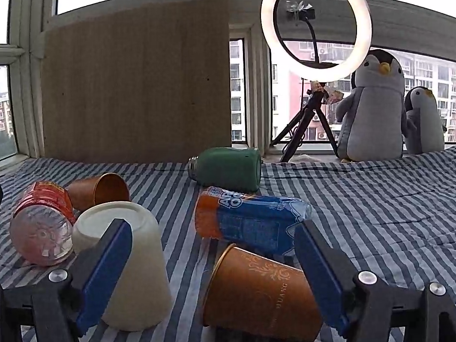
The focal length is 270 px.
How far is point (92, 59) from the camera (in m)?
0.62
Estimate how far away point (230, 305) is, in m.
0.16
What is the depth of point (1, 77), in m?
0.63
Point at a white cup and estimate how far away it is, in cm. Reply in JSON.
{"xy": [140, 302], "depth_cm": 17.5}
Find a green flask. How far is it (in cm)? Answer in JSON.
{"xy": [232, 169], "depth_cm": 44.0}
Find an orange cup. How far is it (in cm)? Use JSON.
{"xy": [256, 295], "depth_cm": 15.7}
